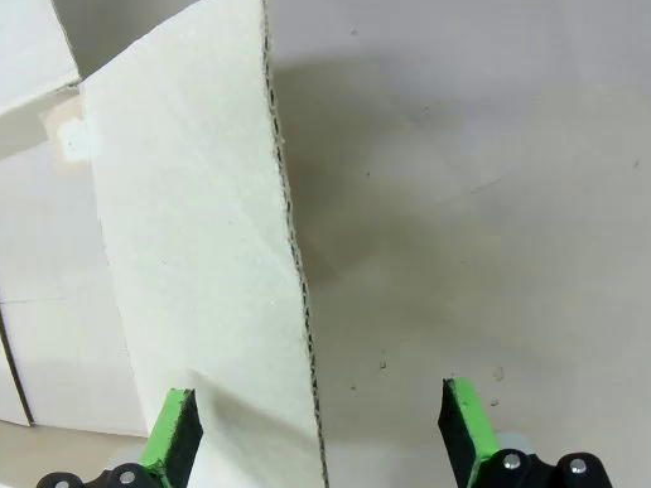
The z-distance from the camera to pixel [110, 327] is 31.3 cm.
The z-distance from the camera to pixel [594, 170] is 24.5 cm.
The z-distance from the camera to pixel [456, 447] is 12.0 cm.
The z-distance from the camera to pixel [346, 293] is 28.3 cm.
